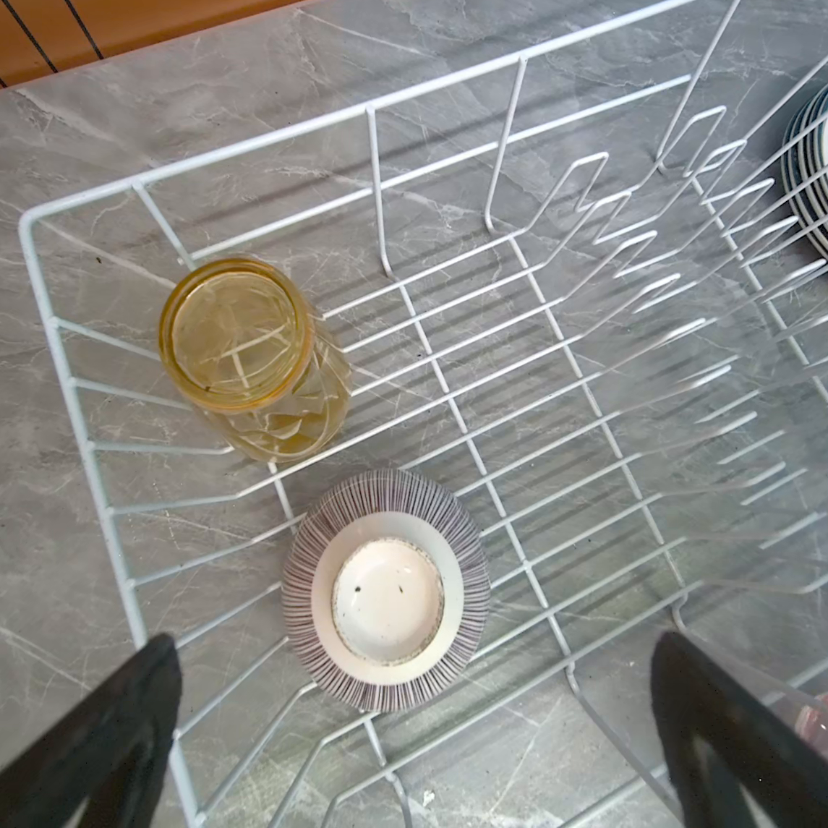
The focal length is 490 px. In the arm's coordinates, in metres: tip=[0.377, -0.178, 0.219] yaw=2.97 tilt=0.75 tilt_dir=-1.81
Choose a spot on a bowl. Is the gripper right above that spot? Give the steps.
Bowl: pixel (387, 591)
Going straight down, the gripper lands at: (393, 596)
Gap right in the picture ~ -0.002 m
Gap up in the picture ~ 0.002 m
Picture right, in the arm's axes = (cos(yaw), sin(yaw)) = (cos(2.97), sin(2.97)) = (-0.985, 0.171)
Picture up, in the arm's axes = (-sin(yaw), cos(yaw)) = (-0.171, -0.985)
Move = gap right * picture right + gap up * picture up = -0.002 * (-0.985, 0.171) + 0.002 * (-0.171, -0.985) = (0.002, -0.002) m
New position = tip + move = (0.377, -0.178) + (0.002, -0.002) = (0.379, -0.180) m
Length of the move = sqrt(0.002**2 + (-0.002)**2) = 0.003 m
Lined up (within 0.02 m)? 0.003 < 0.02, so yes
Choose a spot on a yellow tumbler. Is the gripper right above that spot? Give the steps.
Yellow tumbler: pixel (251, 359)
Going straight down, the gripper lands at: (393, 596)
Gap right in the picture ~ -0.061 m
Gap up in the picture ~ 0.089 m
Picture right, in the arm's axes = (cos(yaw), sin(yaw)) = (cos(2.97), sin(2.97)) = (-0.985, 0.171)
Picture up, in the arm's axes = (-sin(yaw), cos(yaw)) = (-0.171, -0.985)
Move = gap right * picture right + gap up * picture up = -0.061 * (-0.985, 0.171) + 0.089 * (-0.171, -0.985) = (0.045, -0.098) m
New position = tip + move = (0.377, -0.178) + (0.045, -0.098) = (0.422, -0.276) m
Length of the move = sqrt(0.045**2 + (-0.098)**2) = 0.108 m
Lined up (within 0.02 m)? 0.108 >= 0.02, so no
